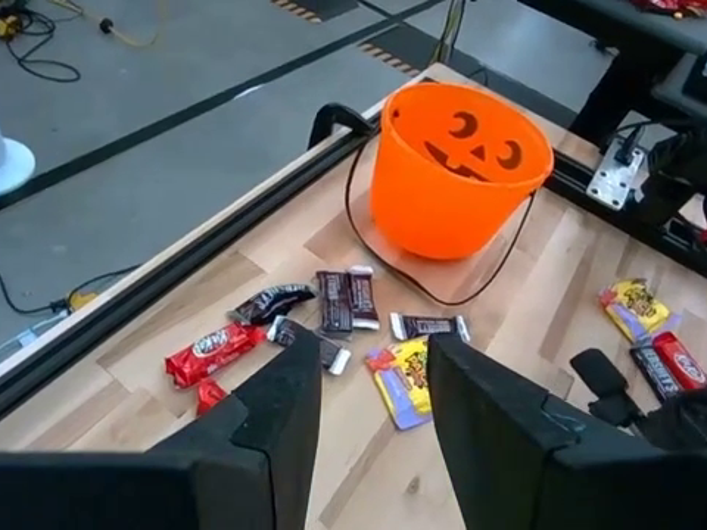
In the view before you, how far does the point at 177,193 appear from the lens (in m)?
1.69

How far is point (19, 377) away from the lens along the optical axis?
355 millimetres

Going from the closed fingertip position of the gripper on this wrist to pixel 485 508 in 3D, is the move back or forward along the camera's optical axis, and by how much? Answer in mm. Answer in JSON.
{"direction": "back", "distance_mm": 33}

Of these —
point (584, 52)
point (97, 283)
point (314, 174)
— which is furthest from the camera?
point (584, 52)

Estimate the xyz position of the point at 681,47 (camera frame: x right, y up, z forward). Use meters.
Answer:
(0.540, 0.359, 0.809)

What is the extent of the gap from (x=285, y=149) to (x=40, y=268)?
1.01 metres

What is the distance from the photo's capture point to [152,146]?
1.83 metres

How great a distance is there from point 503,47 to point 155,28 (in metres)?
2.04

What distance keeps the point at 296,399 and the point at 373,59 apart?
9.261 feet

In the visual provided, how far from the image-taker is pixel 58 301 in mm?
1326

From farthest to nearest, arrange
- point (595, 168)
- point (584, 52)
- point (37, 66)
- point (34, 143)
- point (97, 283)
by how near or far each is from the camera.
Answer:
point (584, 52) → point (37, 66) → point (34, 143) → point (97, 283) → point (595, 168)

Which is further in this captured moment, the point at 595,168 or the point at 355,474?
the point at 595,168

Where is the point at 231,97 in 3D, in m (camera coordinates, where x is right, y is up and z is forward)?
(-0.553, 0.757, 2.141)

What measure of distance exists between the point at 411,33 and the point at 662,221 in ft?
8.86

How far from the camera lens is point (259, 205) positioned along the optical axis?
52.8cm

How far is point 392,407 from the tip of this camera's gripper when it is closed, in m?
0.33

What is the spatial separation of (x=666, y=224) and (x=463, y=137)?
32.0 centimetres

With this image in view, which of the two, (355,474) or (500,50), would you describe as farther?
(500,50)

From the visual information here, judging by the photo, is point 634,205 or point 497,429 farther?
point 634,205

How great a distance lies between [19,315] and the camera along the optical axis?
127.2 centimetres

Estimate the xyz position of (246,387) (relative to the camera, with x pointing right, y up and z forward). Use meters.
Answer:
(-0.017, -0.020, 0.076)

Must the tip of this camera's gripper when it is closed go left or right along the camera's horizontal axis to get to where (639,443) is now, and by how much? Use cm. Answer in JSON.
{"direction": "right", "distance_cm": 3.1}

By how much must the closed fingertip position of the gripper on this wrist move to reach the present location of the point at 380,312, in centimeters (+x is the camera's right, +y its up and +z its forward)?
(2.2, -2.8, 37.6)

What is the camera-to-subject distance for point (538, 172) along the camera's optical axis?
0.49 m

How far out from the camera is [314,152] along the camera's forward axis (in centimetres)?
60.7

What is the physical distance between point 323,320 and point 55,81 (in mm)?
2098

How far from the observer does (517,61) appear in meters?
2.93
